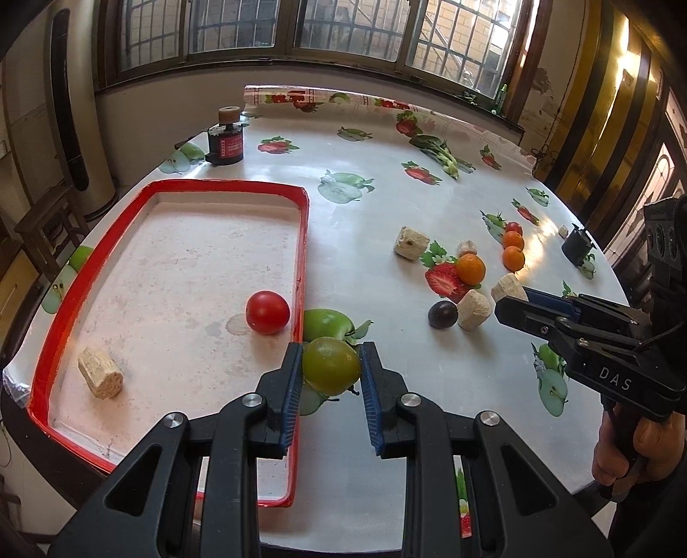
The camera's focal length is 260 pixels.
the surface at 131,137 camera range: 124.5 cm.
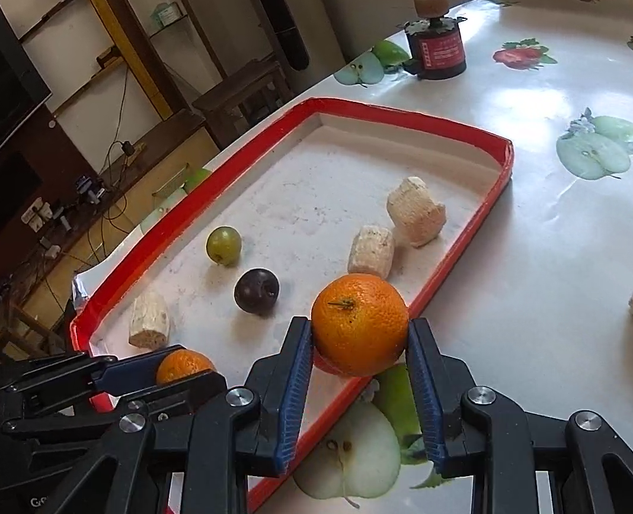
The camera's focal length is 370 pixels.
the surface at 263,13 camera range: 159.5 cm.
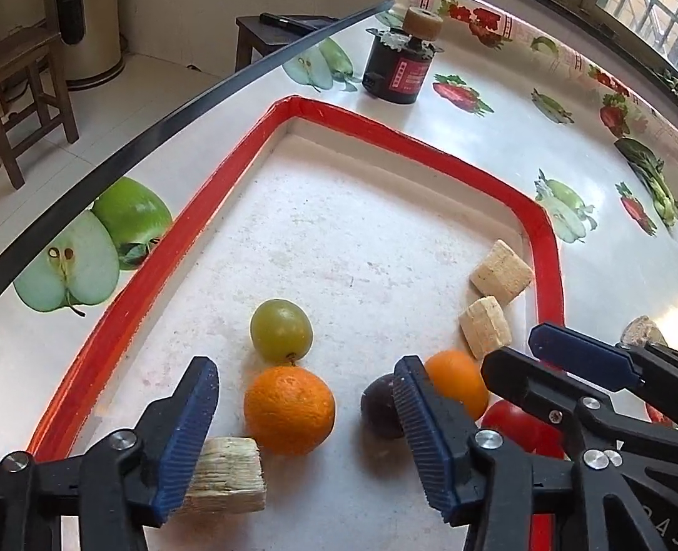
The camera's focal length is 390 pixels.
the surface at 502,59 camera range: 50.4 cm.
